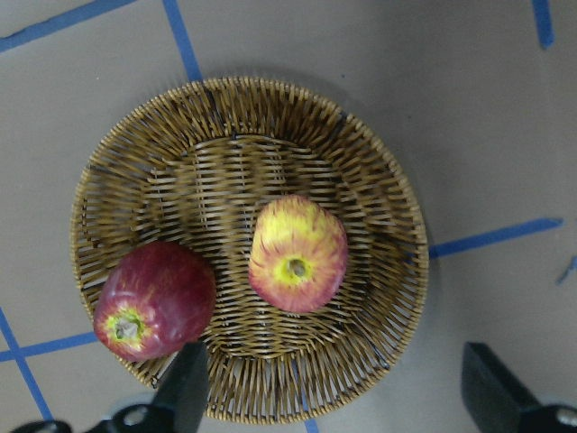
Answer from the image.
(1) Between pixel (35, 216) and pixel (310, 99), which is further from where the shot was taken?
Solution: Pixel (35, 216)
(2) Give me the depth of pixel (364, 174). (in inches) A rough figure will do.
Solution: ~12 inches
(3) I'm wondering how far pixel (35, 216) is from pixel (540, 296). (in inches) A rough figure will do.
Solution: ~16 inches
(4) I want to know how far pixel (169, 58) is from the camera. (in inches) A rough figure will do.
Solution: ~12 inches
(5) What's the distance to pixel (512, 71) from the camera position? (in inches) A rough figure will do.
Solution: ~12 inches
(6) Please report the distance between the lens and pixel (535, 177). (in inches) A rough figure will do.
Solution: ~12 inches
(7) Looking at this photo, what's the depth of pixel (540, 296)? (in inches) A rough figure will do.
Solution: ~13 inches
